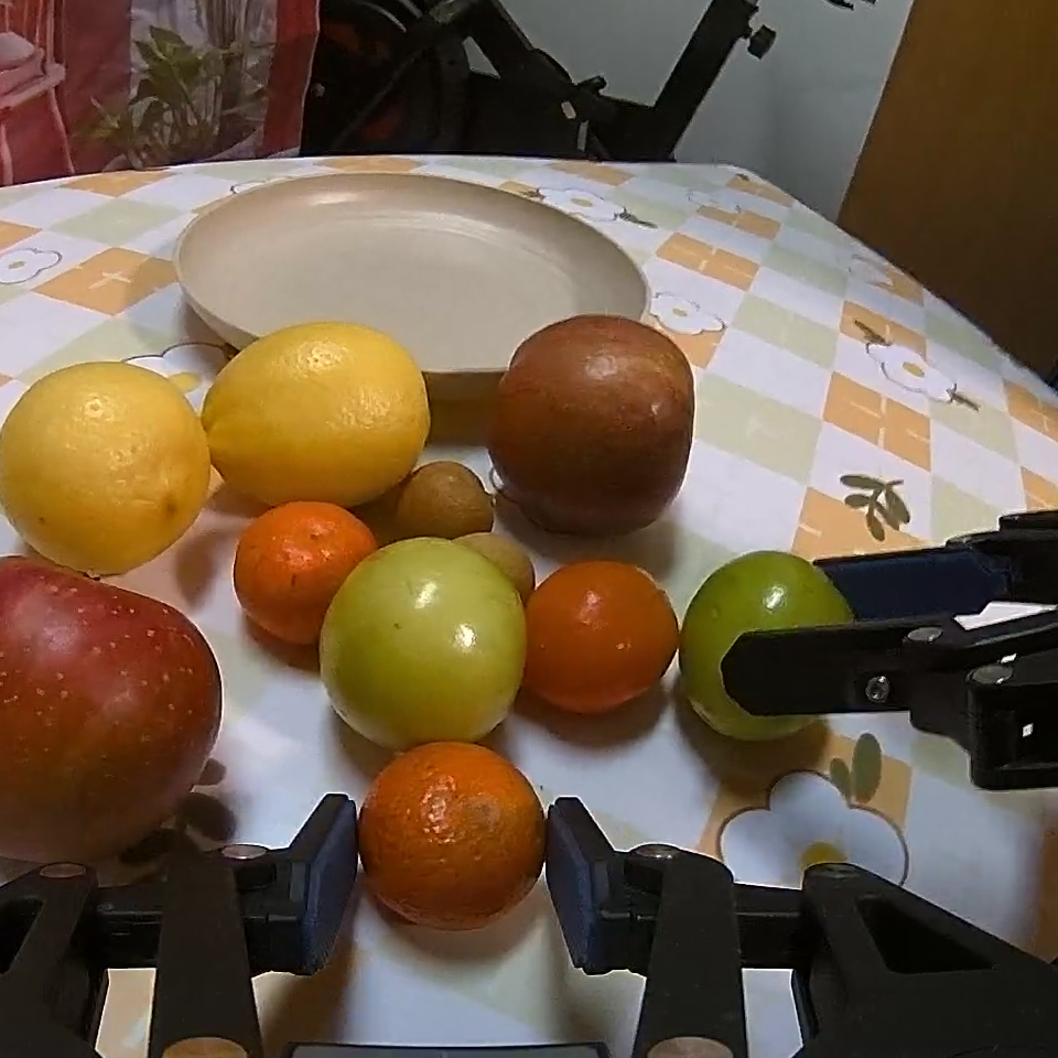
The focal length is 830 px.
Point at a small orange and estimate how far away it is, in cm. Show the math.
Position in the image: (447, 819)
Opposite edges: (451, 742), (451, 928)
Size in the image = 928 - 742 = 186 px
Physical size ~ 3.4 cm
Depth = focal length * physical size / size in the image = 830 * 3.4 / 186 = 15.2 cm
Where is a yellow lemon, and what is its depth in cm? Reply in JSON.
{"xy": [105, 465], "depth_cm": 18.5}
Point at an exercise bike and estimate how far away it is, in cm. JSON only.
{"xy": [398, 83], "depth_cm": 117.2}
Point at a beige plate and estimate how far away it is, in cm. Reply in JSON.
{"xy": [453, 267], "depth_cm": 35.9}
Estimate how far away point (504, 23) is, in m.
1.050
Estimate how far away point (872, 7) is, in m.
0.962
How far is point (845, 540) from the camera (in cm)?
27.3
